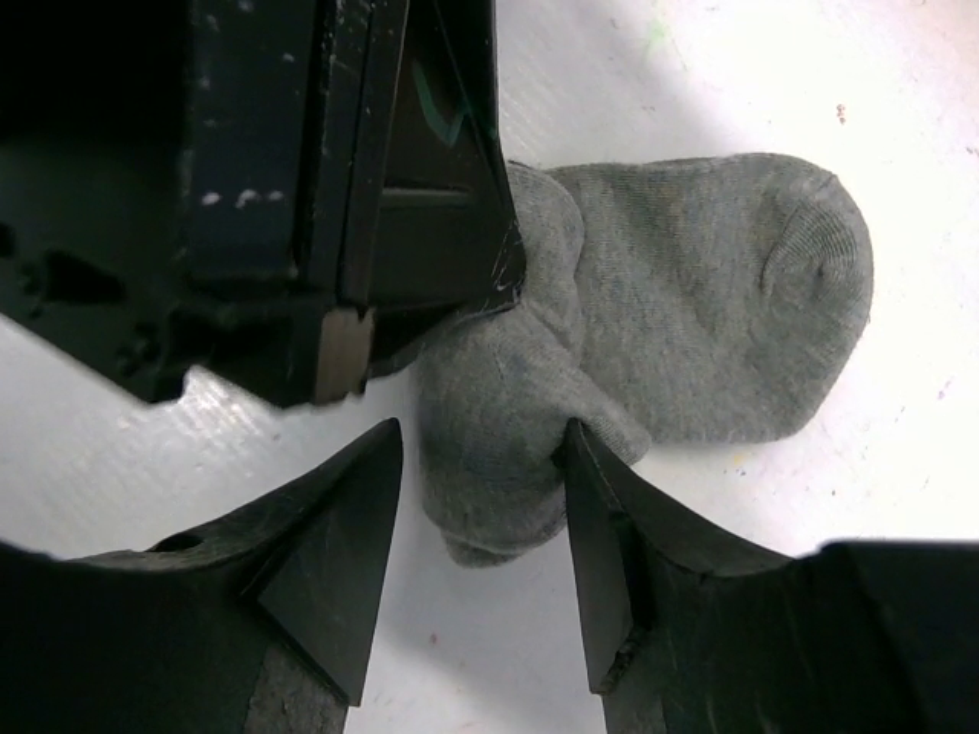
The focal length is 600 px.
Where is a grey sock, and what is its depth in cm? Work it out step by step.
Position in the image: (695, 306)
Edges: (416, 370), (853, 347)
Size in the image = √((853 − 416)² + (370 − 347)²) = 438 px
Real size ≈ 11.6 cm
Depth = focal length × real size / size in the image = 600 × 11.6 / 438 = 15.9 cm
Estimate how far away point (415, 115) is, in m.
0.09
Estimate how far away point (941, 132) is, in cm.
18.7
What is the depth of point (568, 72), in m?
0.17
